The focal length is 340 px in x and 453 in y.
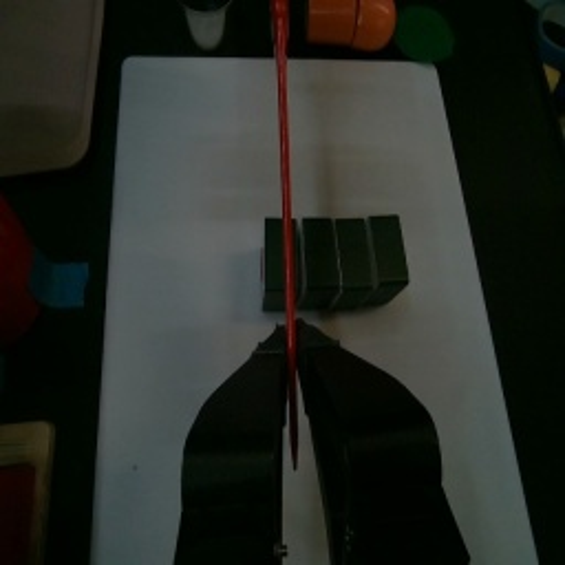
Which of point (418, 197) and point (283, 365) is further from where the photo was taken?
point (418, 197)

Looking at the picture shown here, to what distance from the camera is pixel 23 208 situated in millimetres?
238

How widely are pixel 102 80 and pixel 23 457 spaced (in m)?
0.213

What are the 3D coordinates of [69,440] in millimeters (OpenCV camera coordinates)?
(-127, 69, 199)

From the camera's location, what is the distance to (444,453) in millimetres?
208

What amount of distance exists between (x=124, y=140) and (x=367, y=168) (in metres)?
0.187

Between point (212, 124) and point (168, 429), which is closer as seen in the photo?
point (168, 429)

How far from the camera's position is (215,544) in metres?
0.066

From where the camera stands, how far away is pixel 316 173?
25.9cm

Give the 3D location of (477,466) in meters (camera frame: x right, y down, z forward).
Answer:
(0.119, 0.085, 0.207)

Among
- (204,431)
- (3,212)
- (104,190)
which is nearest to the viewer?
(204,431)

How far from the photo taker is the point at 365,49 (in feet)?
0.970

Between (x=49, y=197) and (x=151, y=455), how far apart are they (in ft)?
0.517

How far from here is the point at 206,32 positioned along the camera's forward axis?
0.932ft

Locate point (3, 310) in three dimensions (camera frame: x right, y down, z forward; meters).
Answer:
(-0.161, 0.011, 0.193)

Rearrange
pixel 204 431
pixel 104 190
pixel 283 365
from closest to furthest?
pixel 204 431 < pixel 283 365 < pixel 104 190

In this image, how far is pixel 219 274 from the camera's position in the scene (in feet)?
0.763

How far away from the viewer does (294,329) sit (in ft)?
0.409

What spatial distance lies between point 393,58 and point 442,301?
0.170 meters

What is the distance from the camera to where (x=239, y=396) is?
86 millimetres

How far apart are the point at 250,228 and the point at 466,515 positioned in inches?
7.57

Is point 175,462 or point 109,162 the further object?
point 109,162

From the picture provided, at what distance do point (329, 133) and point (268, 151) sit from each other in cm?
5.1
